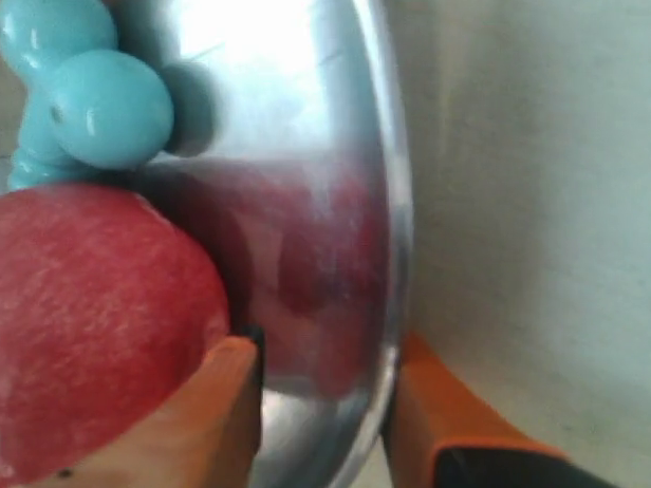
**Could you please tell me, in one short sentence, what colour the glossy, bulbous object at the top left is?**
It is turquoise blue.

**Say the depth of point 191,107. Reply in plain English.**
0.132m or so.

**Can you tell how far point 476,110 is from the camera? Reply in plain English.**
Roughly 0.110m from the viewpoint.

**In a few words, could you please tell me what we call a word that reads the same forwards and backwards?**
A palindrome

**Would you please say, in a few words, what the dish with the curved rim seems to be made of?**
Shiny metal

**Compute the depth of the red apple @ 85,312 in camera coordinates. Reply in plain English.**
I'd estimate 0.106m.

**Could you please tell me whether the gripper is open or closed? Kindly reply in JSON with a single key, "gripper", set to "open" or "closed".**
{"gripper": "open"}

